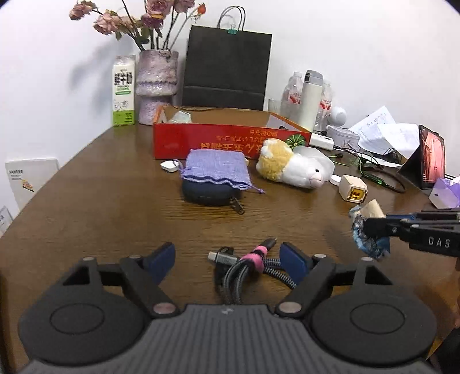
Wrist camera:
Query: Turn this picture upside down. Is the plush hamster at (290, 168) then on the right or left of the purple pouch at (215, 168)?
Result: left
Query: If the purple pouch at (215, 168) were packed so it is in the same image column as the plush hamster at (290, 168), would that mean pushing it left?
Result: no
